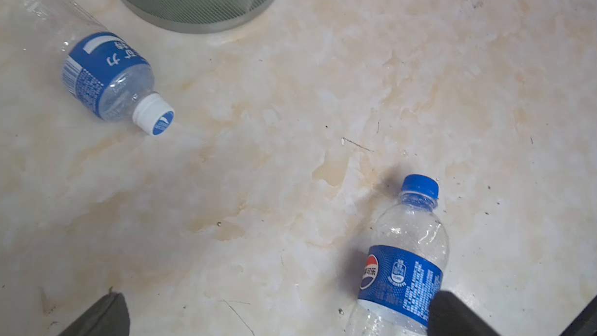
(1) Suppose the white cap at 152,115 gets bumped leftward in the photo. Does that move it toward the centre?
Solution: No.
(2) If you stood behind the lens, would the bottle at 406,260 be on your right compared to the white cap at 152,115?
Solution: Yes.
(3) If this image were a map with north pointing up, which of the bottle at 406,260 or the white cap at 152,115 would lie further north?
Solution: The white cap.
